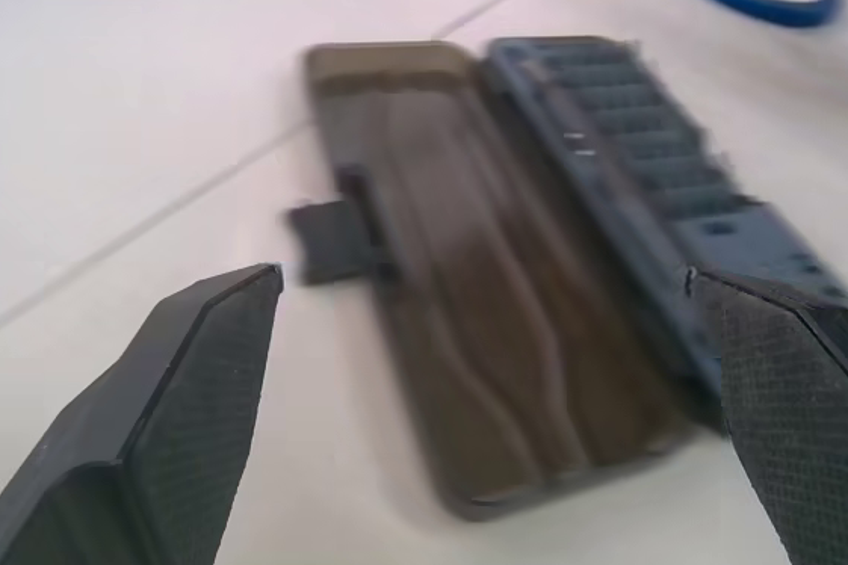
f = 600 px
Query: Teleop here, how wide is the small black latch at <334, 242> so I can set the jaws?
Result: Approx. 0.022 meters.
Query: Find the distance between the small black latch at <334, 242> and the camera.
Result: Approx. 0.204 meters.
